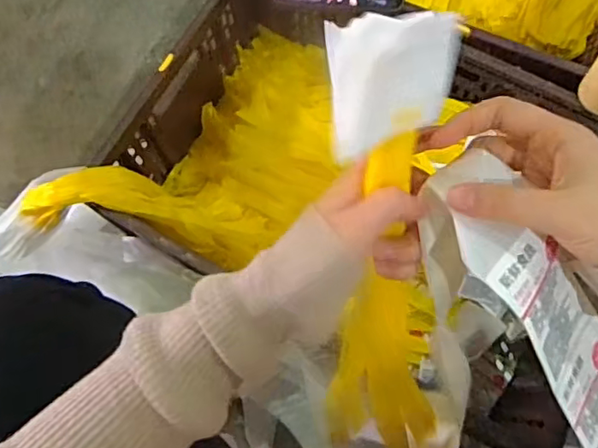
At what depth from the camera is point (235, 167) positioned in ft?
2.775

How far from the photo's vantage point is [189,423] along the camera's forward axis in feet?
0.977

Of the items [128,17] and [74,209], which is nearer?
[74,209]

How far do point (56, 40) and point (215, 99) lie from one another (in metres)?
0.328

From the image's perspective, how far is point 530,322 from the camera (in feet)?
0.923

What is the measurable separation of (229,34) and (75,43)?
1.096 ft

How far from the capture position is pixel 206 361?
0.968ft

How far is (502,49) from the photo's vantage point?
68.4 cm

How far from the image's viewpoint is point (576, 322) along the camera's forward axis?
319mm

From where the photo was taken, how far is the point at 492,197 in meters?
0.278

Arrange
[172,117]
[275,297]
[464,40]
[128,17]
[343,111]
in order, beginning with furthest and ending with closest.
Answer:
1. [128,17]
2. [172,117]
3. [464,40]
4. [275,297]
5. [343,111]

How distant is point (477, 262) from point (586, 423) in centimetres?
12.2

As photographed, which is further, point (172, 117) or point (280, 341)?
point (172, 117)

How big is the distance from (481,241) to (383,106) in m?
0.086

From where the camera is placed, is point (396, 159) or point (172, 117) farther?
point (172, 117)

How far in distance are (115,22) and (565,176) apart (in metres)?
0.912

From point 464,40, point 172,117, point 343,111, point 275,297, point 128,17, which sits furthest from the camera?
point 128,17

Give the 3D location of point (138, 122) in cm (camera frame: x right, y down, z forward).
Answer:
(-20.1, -12.8, 71.0)

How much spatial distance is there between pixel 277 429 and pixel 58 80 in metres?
0.667

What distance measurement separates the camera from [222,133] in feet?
2.776

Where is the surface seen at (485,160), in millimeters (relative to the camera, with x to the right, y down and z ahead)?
(101, -35, 306)

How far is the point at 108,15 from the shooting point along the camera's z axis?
0.994 meters

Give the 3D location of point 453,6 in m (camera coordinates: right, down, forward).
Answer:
(0.259, -0.364, 0.928)
